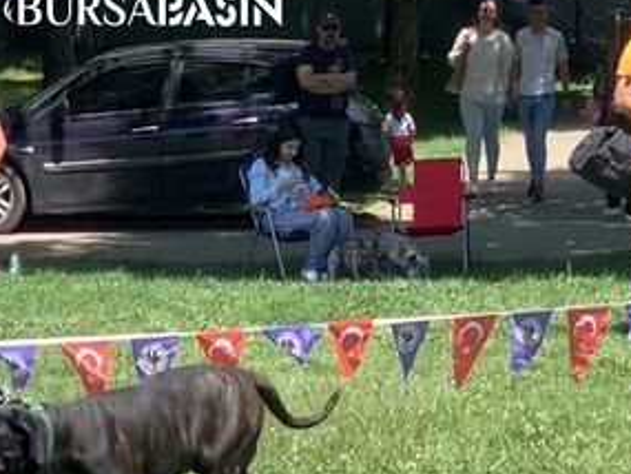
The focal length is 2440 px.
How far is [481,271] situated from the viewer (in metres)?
16.3

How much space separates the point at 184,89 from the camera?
20490mm

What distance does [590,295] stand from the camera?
1384 centimetres

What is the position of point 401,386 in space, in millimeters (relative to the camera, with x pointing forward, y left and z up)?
(10596, -375, -650)

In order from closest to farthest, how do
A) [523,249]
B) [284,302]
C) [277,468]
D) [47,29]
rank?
[277,468] < [284,302] < [523,249] < [47,29]

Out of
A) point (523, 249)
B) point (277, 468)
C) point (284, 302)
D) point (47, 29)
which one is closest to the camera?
point (277, 468)

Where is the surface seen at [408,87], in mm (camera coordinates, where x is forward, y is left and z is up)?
(27515, -1047, 1684)

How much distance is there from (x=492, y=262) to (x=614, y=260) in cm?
91

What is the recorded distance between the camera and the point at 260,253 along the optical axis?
59.2 ft

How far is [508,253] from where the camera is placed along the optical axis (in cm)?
1796

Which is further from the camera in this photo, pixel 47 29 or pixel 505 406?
pixel 47 29

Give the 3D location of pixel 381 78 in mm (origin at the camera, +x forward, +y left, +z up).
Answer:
(33133, -901, 2147)

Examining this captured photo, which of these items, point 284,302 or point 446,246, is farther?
point 446,246

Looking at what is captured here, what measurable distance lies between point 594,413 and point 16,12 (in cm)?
2608

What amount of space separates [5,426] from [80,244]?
12931 mm

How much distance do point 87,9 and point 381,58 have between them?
4.53 metres

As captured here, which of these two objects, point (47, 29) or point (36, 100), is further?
point (47, 29)

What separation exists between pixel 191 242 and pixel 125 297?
4752 mm

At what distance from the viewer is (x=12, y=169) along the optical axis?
20.2 m

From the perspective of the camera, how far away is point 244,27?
120ft

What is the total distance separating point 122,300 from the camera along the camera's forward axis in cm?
1445

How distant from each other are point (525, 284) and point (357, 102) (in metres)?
6.57

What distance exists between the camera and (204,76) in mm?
20482
